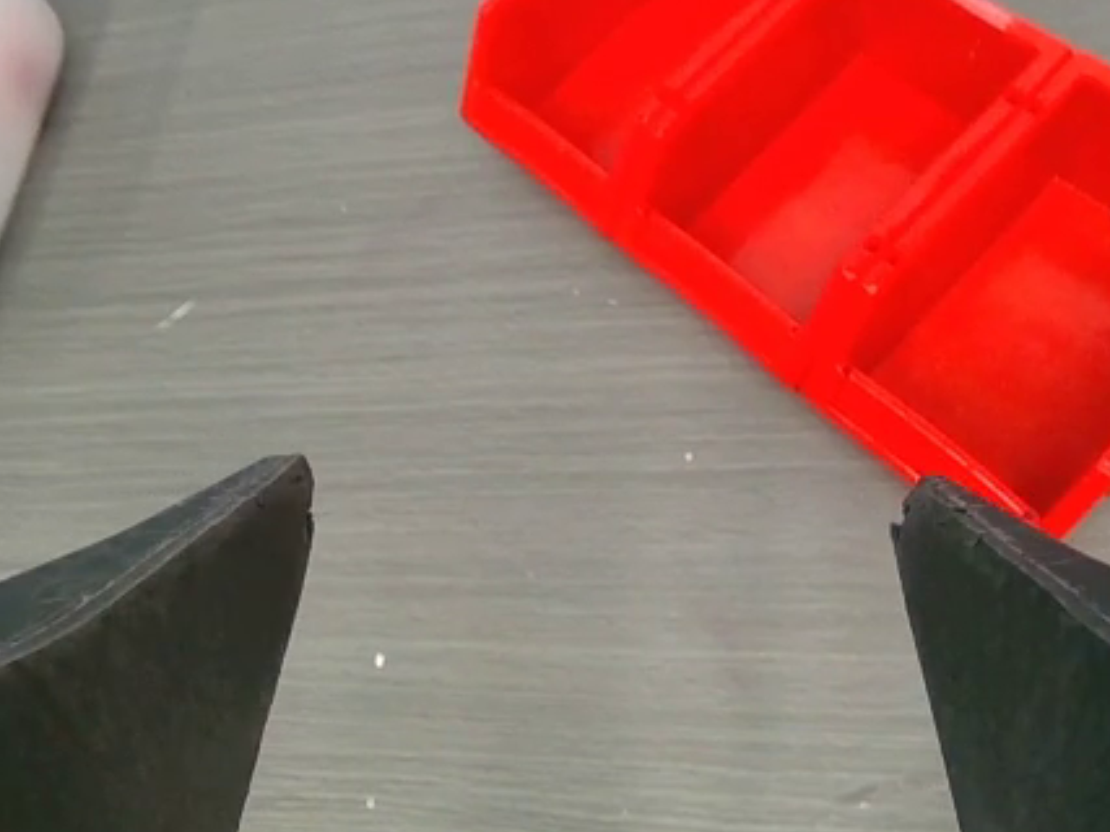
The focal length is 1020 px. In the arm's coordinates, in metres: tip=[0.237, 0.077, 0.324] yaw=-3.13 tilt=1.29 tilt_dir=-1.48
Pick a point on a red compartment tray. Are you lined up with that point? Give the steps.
Red compartment tray: at (957, 227)
Where the gripper would land, going straight down: (794, 696)
Error right in the image ≈ 0.085 m
Error up in the image ≈ 0.182 m
Image right, in the arm's axes = (cos(yaw), sin(yaw)) = (cos(-3.13), sin(-3.13)) = (-1.000, -0.012)
Image up, in the arm's axes = (-sin(yaw), cos(yaw)) = (0.012, -1.000)
Move = error right × image right + error up × image up = 0.085 × (-1.000, -0.012) + 0.182 × (0.012, -1.000) = (-0.083, -0.183) m
Goal = tip + move = (0.237, 0.077) + (-0.083, -0.183) = (0.154, -0.106) m
Distance to move = √((-0.083)² + (-0.183)²) = 0.201 m
Lined up (within 0.02 m)? 0.201 ≥ 0.02, so no
